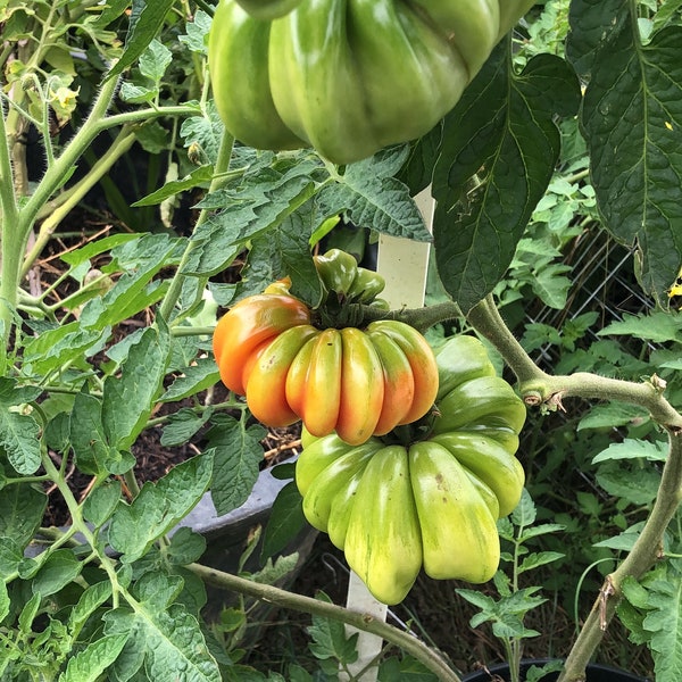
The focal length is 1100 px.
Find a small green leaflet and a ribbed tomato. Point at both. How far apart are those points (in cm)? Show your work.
Small green leaflet: at (496, 168), depth ~ 34.9 cm
Ribbed tomato: at (323, 369), depth ~ 39.2 cm
Gap across the image ~ 8.5 cm
Depth gap = 39.2 - 34.9 = 4.3 cm
Straight-line distance = sqrt(gap across the image**2 + depth gap**2) = sqrt(8.5**2 + 4.3**2) = 9.5 cm
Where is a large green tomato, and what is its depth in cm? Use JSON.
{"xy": [423, 483], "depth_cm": 42.7}
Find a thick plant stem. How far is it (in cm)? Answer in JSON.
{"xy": [329, 612], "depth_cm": 54.3}
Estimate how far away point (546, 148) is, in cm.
34.7
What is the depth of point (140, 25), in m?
0.312
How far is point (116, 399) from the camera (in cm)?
42.8
